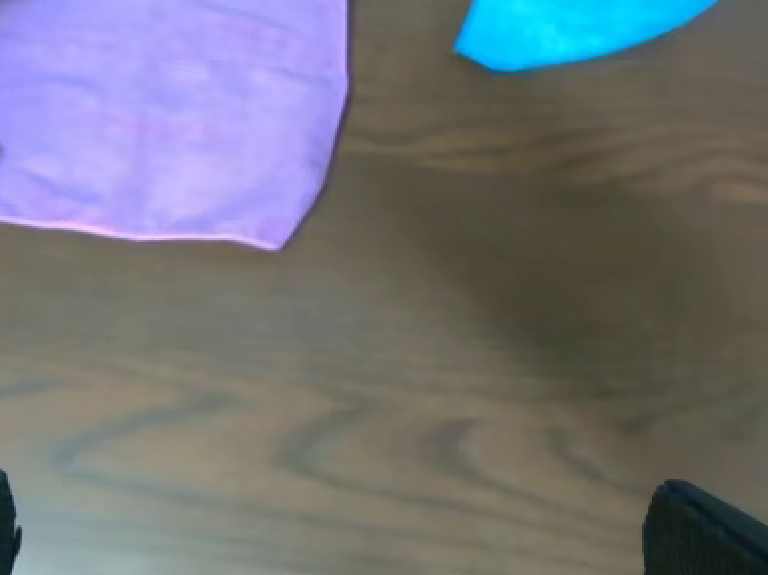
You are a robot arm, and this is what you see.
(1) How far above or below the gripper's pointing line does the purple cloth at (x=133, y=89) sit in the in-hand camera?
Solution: Up by 9 mm
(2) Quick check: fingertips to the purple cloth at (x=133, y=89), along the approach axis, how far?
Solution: Approximately 409 mm
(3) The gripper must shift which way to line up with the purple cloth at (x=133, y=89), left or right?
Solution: Left
